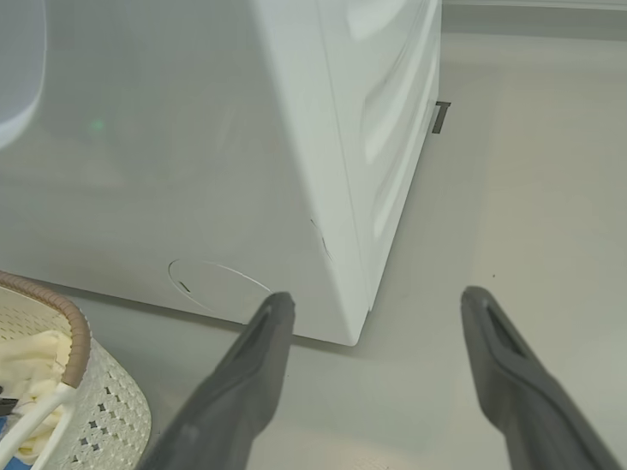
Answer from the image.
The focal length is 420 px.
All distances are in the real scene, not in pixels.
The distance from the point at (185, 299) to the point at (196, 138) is 22.2 centimetres.
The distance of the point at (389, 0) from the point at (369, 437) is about 34.1 centimetres.
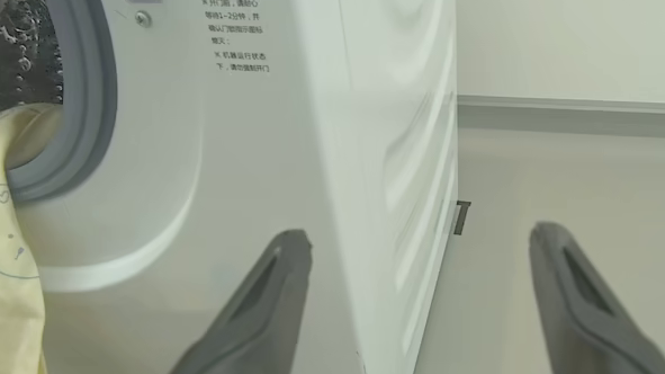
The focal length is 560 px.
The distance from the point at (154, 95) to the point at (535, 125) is 75.4 centimetres.
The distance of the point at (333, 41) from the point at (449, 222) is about 49.3 centimetres.
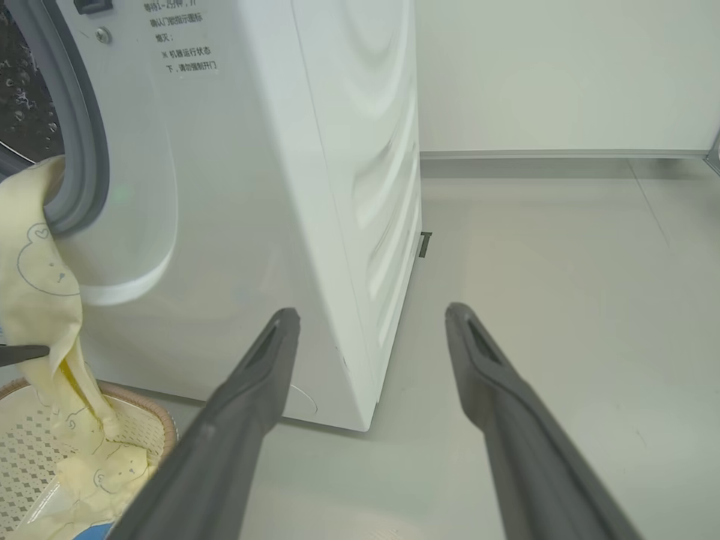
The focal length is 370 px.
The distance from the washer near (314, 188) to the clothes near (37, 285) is 28.4 centimetres.
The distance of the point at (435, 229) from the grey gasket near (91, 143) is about 58.2 centimetres.
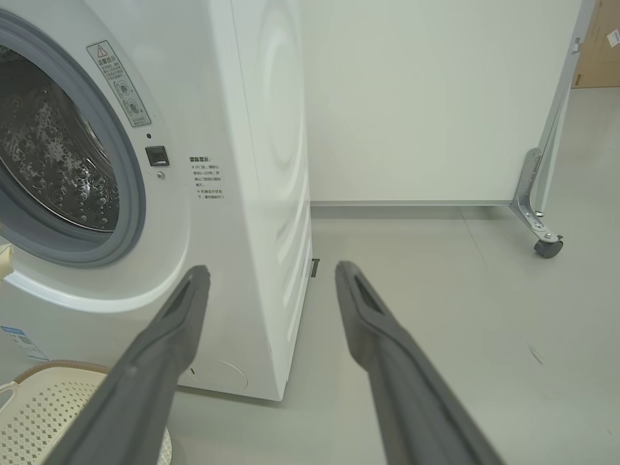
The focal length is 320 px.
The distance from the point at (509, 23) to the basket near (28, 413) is 119.1 centimetres.
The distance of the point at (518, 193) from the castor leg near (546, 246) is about 16.8 centimetres.
